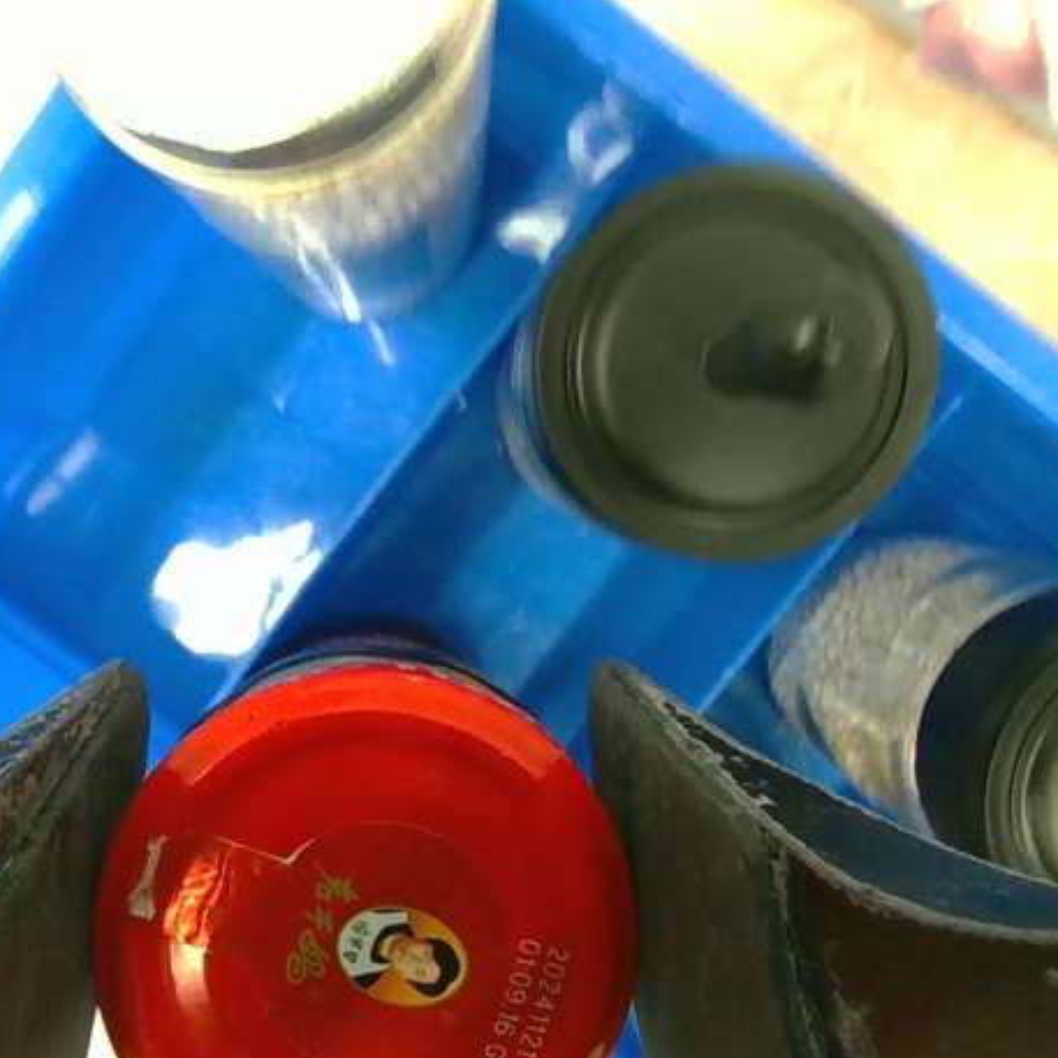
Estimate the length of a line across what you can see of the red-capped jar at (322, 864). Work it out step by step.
Actual size ~ 5.6 cm
Endpoints: (107, 864), (626, 864)
Size in pixels = 626 - 107 = 519 px
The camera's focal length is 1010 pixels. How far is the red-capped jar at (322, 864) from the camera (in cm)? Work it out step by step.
Distance = focal length * actual size / size in pixels = 1010 * 5.6 / 519 = 10.9 cm
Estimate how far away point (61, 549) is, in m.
0.273
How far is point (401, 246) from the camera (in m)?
0.182
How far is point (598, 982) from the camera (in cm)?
10.6
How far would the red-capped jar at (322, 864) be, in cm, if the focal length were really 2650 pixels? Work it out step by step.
Distance = focal length * actual size / size in pixels = 2650 * 5.6 / 519 = 28.6 cm
